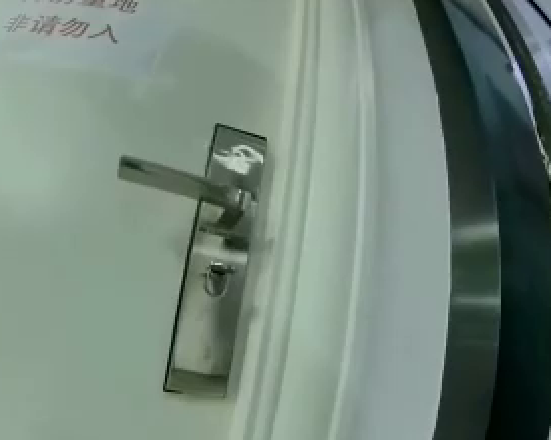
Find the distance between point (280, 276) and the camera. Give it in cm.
approx. 32.7 cm
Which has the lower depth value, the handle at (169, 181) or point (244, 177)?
the handle at (169, 181)
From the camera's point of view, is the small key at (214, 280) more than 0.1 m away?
yes
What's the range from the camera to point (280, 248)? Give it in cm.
approx. 34.1 cm
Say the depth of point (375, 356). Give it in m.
approx. 0.339 m
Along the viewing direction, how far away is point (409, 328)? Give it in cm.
approx. 37.8 cm
